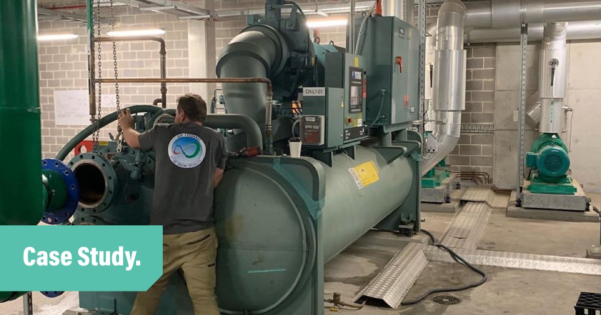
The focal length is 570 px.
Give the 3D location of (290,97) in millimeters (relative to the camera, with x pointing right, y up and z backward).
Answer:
(-72, 439, -4172)

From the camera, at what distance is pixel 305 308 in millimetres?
2816

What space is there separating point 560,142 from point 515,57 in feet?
5.78

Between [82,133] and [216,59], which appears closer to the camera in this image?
[82,133]

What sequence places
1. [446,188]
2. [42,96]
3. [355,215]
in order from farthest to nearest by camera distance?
1. [42,96]
2. [446,188]
3. [355,215]

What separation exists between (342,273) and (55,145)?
26.2ft

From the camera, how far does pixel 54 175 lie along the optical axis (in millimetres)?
2543

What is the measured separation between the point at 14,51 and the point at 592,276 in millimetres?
3882

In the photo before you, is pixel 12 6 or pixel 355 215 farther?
pixel 355 215

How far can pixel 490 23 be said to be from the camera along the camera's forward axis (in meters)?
6.69

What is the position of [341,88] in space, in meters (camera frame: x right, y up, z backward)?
(0.25, 0.43, -3.50)

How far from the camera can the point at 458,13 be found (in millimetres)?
6281

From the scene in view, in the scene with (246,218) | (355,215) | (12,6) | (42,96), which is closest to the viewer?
(12,6)

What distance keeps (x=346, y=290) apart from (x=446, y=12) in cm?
379

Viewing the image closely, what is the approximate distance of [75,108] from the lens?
10.2m

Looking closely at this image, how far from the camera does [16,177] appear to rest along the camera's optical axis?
2.09 m

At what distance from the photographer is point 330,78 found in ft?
11.6

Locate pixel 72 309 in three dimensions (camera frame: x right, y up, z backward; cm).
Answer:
(-134, -89, -333)

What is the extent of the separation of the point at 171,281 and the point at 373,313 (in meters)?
1.20

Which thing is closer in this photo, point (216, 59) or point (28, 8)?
point (28, 8)

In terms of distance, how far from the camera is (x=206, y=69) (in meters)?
8.90

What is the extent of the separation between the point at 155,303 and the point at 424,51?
352 centimetres

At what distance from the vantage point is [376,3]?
446 cm
